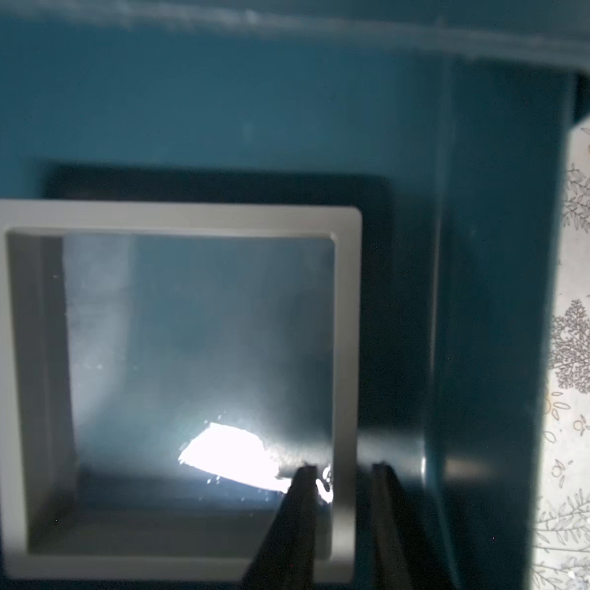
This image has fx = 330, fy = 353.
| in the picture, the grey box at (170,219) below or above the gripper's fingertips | Above |
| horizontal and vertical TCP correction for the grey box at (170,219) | Left: 4.4 cm; up: 6.7 cm |
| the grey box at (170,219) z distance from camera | 8.3 cm |
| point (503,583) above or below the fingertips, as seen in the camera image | Below |
